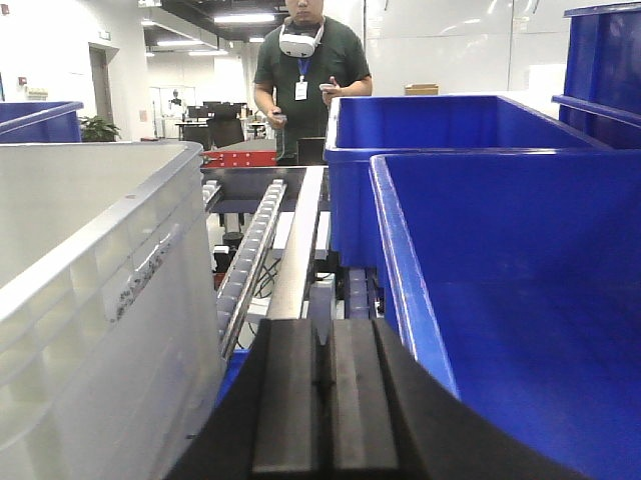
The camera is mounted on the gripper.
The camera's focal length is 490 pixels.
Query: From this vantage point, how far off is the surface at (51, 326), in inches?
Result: Close to 8.3 in.
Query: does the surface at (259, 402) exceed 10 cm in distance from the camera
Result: No.
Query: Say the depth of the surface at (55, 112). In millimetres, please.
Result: 1029 mm, roughly.
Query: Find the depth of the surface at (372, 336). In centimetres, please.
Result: About 10.6 cm.
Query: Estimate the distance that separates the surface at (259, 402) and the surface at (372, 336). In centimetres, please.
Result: Just about 3.0 cm.
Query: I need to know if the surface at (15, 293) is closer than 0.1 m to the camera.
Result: No.
